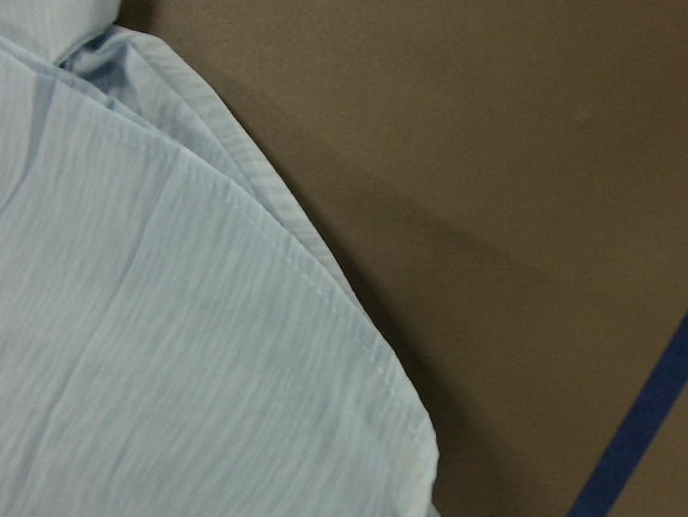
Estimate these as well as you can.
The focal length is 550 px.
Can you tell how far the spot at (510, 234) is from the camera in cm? That's 17.6 cm.
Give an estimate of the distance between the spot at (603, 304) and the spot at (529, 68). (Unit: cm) About 7.8 cm apart.
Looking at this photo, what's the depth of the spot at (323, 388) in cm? Somewhere near 17.7 cm.
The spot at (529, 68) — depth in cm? Close to 17.4 cm.
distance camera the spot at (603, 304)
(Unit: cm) 17.0 cm from the camera.
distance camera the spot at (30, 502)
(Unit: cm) Approximately 21.3 cm.
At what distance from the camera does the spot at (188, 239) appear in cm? 19.7 cm from the camera.
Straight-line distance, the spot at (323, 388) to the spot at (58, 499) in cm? approx 11.8 cm
